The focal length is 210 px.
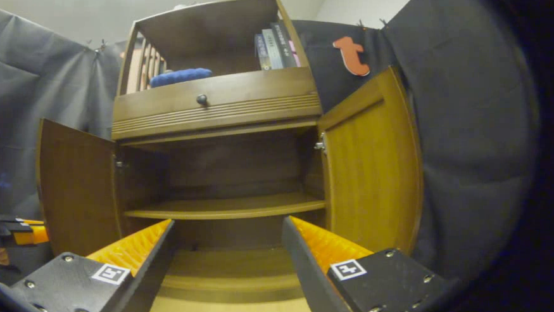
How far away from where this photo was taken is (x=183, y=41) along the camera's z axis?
2.406 ft

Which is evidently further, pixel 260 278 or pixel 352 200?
pixel 260 278

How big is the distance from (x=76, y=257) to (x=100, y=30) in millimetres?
2767

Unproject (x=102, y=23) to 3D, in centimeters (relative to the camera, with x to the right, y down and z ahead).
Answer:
(-184.0, -169.4, 113.7)

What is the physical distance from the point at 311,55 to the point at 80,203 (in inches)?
45.89

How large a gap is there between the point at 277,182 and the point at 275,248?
32.5 cm

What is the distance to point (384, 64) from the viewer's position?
998mm

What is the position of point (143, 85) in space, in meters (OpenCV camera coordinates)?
(-0.509, -0.312, 0.618)

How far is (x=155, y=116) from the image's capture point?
1.410 feet

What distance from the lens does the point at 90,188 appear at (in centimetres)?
32.1

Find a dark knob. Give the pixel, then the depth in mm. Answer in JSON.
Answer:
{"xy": [202, 99], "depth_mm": 439}

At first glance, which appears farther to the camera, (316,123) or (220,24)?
(220,24)

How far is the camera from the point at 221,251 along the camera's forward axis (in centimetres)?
75.9

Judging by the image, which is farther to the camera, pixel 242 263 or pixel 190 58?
pixel 190 58

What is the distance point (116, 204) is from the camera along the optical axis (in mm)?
405

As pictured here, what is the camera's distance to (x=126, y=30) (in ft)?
4.653

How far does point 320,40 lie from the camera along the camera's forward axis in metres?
0.970

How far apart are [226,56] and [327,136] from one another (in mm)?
757
